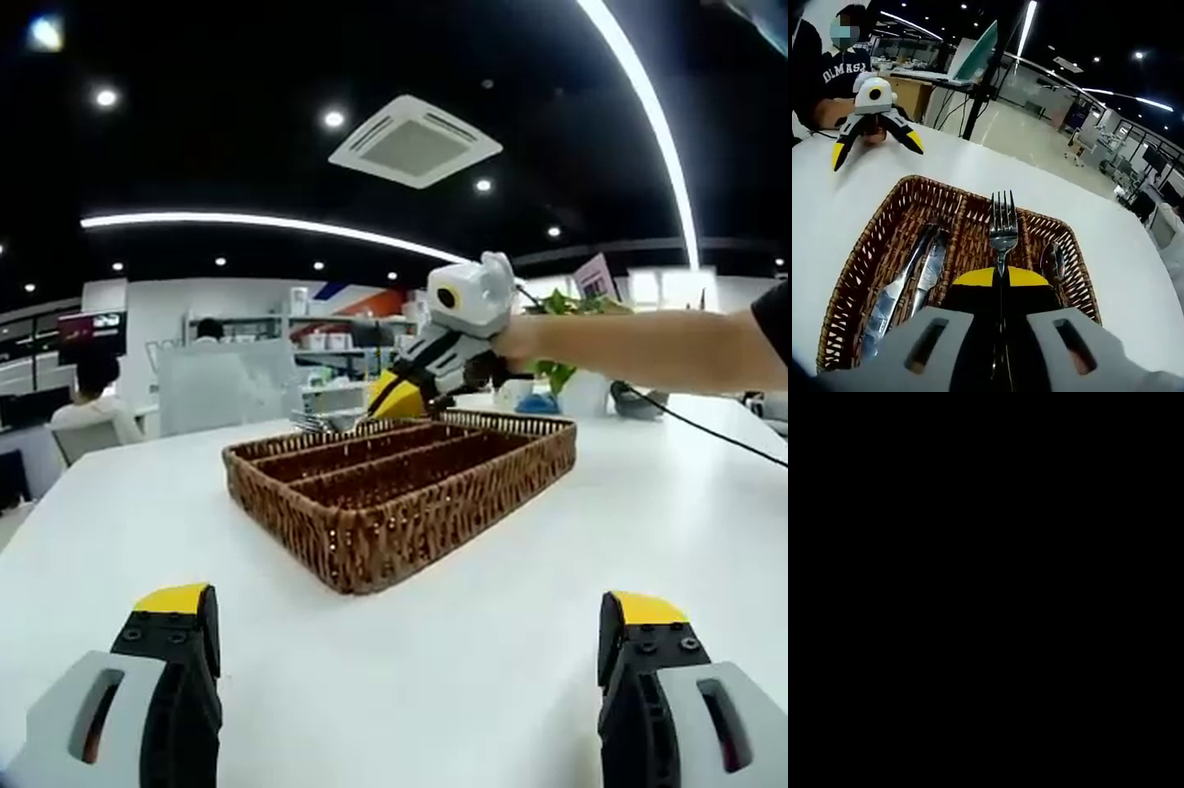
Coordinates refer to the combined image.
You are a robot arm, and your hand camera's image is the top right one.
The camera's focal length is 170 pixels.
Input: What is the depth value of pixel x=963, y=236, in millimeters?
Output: The camera is separated from pixel x=963, y=236 by 219 mm.
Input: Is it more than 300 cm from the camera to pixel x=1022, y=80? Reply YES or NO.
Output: YES
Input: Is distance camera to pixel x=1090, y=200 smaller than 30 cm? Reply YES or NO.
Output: NO
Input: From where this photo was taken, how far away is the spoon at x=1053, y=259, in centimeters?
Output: The spoon at x=1053, y=259 lies at roughly 21.6 cm from the camera.
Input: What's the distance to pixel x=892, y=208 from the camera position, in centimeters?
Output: The depth of pixel x=892, y=208 is 17.7 cm.
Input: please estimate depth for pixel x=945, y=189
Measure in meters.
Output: Along the camera's viewing axis, pixel x=945, y=189 is 0.220 m out.
